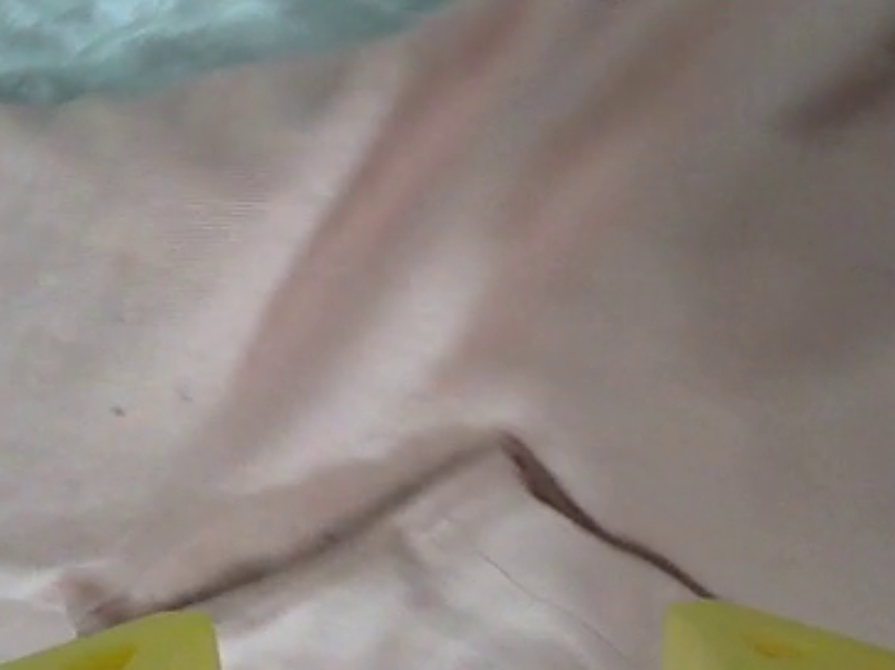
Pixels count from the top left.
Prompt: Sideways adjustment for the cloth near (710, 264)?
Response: Right 4.7 cm

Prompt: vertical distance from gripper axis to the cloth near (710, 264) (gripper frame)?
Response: Up 0.7 cm

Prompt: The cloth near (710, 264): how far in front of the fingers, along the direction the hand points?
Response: 7.9 cm

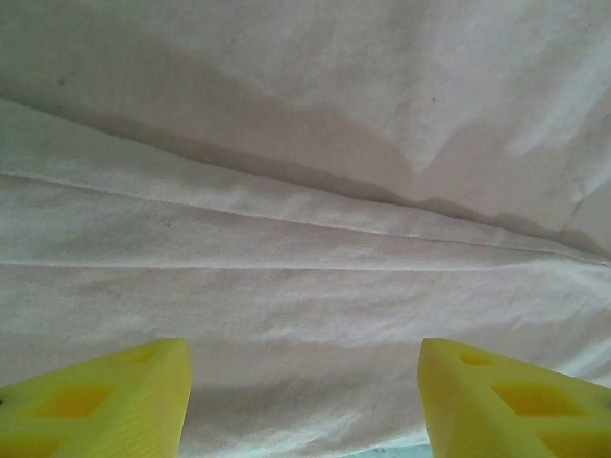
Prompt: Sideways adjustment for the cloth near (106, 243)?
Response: Left 5.8 cm

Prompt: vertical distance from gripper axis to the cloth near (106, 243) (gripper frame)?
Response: Up 1.0 cm

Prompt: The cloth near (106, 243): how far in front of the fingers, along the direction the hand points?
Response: 3.5 cm

